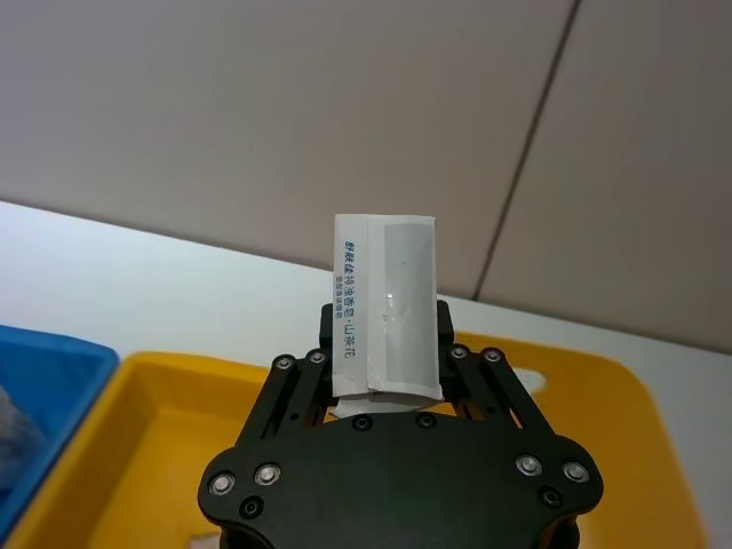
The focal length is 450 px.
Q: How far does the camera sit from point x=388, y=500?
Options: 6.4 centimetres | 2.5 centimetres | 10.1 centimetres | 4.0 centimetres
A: 10.1 centimetres
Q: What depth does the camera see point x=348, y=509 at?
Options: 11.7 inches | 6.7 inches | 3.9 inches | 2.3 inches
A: 3.9 inches
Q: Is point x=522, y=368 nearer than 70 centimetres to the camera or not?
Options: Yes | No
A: Yes
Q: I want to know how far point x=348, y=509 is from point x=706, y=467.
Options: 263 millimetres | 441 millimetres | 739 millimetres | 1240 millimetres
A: 441 millimetres
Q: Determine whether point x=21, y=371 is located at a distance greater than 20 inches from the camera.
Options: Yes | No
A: No
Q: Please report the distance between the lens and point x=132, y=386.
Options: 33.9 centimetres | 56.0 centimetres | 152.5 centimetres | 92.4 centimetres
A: 33.9 centimetres
